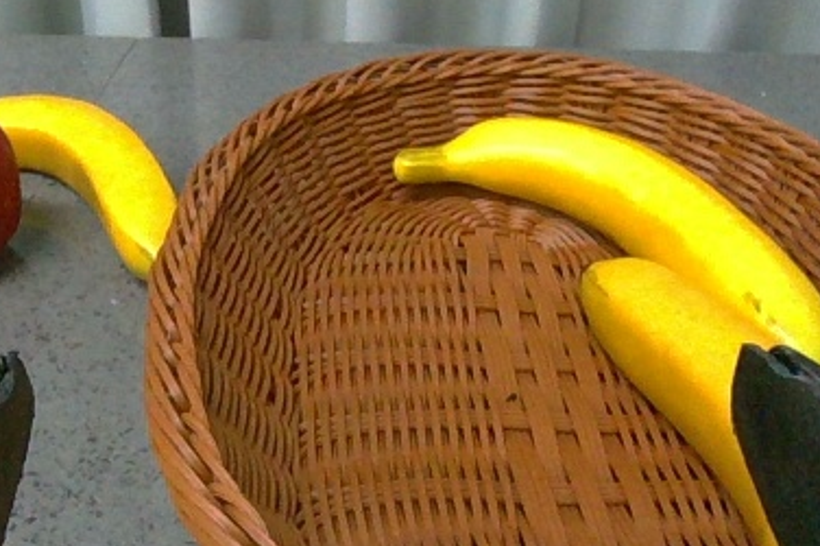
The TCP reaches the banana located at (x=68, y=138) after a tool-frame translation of 0.11 meters to the left, 0.13 meters down and 0.30 meters forward.
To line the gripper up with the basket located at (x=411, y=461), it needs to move 0.03 meters to the right.
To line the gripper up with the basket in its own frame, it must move 0.15 meters down.
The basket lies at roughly 0.28 meters from the camera.
